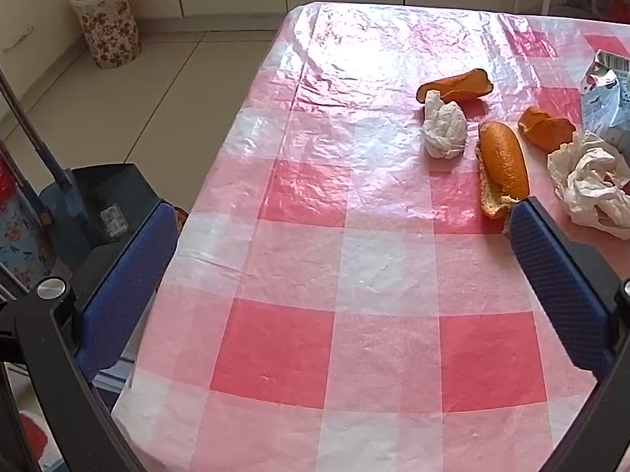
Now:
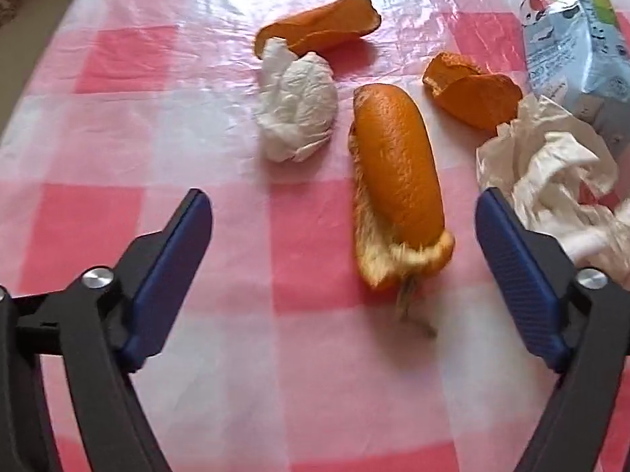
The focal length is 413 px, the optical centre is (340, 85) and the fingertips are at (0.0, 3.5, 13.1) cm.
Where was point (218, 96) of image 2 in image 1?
[393, 122]
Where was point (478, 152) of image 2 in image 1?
[548, 157]
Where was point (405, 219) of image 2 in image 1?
[509, 185]
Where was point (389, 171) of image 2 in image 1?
[500, 161]
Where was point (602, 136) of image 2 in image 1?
[623, 155]
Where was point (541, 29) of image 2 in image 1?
[592, 96]
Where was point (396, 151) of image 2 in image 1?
[505, 151]
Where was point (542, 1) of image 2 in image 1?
[594, 78]
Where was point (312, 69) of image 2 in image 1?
[455, 110]
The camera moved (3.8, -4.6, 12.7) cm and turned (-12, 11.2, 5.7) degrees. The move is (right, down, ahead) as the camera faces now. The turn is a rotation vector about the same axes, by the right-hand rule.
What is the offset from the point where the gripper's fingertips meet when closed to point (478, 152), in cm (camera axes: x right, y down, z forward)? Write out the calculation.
Same point in image 1: (548, 157)
Lens distortion: large, but it has little effect on this depth
Without the rotation = (548, 157) rotated by (12, -11.2, -5.7) degrees = (455, 52)
Parallax in y = 52 - 152 = -100 px
Pixels from centre = 52 - 85 = -33 px
Depth = (focal length * move down - pixels from centre * move ahead) / parallax = (413 * (-4.6) - (-33) * 12.7) / (-100) = (-1899.8 - (-419.1)) / (-100) = -1480.7 / (-100) = 14.8 cm
Right of the camera: about 5.2 cm
Down from the camera: about 2.5 cm
Offset = (right, down, depth) - fingertips = (5.2, 2.5, 14.8) - (0.0, 3.5, 13.1) = (5.2, -1.0, 1.7) cm
Between the fingers? no
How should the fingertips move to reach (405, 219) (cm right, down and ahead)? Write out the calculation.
Same point in image 1: (509, 185)
Lens distortion: large, but it has little effect on this depth
Without the rotation = (509, 185) rotated by (12, -11.2, -5.7) degrees = (422, 81)
Parallax in y = 81 - 219 = -138 px
Pixels from centre = 81 - 85 = -4 px
Depth = (focal length * move down - pixels from centre * move ahead) / parallax = (413 * (-4.6) - (-4) * 12.7) / (-138) = (-1899.8 - (-50.8)) / (-138) = -1849 / (-138) = 13.4 cm
Right of the camera: about 2.2 cm
Down from the camera: about 4.6 cm
Offset = (right, down, depth) - fingertips = (2.2, 4.6, 13.4) - (0.0, 3.5, 13.1) = (2.2, 1.1, 0.3) cm
Between the fingers? maybe
